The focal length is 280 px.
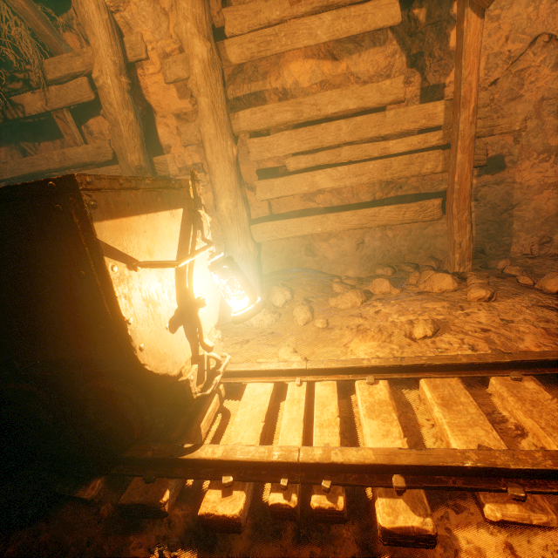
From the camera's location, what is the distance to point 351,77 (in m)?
3.31

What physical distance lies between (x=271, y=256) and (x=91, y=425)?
3.29 m

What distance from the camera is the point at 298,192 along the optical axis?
11.5ft

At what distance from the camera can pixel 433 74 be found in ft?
10.9

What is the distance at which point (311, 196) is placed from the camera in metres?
4.14

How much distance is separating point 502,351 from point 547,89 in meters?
3.30

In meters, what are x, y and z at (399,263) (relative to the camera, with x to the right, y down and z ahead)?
(1.89, -0.24, 4.36)

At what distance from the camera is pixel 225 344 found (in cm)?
283

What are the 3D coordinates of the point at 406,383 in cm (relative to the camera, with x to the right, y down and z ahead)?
(89, 72, 194)

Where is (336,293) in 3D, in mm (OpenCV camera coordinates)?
(783, 197, 3824)

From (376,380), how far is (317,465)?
78cm

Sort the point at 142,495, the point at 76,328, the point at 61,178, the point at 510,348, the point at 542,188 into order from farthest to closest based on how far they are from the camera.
1. the point at 542,188
2. the point at 510,348
3. the point at 142,495
4. the point at 76,328
5. the point at 61,178

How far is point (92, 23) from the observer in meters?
2.98

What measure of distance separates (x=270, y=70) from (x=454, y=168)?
245cm

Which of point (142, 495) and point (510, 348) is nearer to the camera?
point (142, 495)

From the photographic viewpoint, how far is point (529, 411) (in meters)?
1.48

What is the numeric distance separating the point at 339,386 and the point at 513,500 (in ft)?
3.56

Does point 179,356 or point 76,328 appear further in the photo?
point 179,356

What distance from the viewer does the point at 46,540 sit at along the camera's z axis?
1298mm

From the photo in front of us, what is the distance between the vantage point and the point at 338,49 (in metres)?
3.24

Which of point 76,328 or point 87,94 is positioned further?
point 87,94

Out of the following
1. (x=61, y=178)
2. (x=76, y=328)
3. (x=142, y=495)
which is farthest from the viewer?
(x=142, y=495)

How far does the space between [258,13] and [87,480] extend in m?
4.25
